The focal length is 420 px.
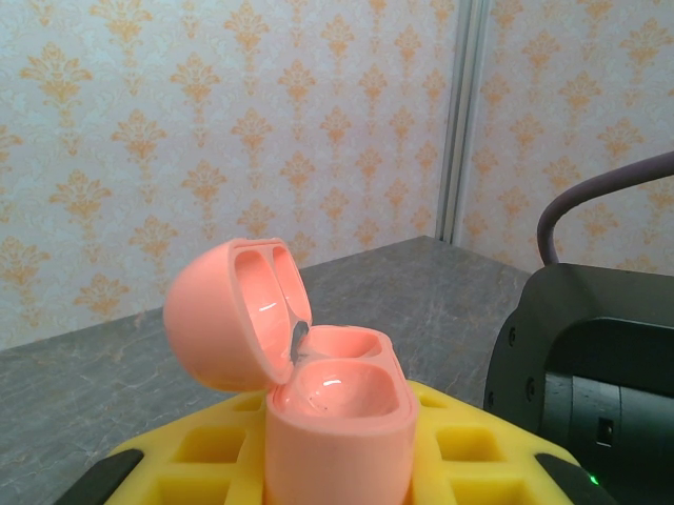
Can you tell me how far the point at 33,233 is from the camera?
44.2 cm

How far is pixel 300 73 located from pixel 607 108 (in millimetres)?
445

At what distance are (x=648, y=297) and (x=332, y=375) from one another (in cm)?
9.1

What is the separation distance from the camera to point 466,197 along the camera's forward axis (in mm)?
819

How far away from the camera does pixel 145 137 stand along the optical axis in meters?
0.481

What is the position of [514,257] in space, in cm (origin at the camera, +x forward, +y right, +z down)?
(76.4, 33.8, 0.7)

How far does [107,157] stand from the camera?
1.519 feet

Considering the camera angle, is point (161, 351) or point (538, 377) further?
point (161, 351)

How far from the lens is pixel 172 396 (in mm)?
393

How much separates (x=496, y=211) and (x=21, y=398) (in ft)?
2.450

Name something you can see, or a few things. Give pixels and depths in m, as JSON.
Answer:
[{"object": "salmon-pink pebble-shaped charging case", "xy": [337, 431], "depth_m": 0.051}]

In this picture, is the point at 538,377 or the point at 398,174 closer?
the point at 538,377

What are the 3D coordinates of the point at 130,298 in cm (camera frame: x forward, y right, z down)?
(52.5, -25.7, 5.7)

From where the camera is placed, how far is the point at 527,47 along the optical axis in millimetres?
666

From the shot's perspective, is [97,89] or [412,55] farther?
[412,55]

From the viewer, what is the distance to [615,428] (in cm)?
9.7

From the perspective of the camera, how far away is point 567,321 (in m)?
0.100

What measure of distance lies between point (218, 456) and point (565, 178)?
0.728m
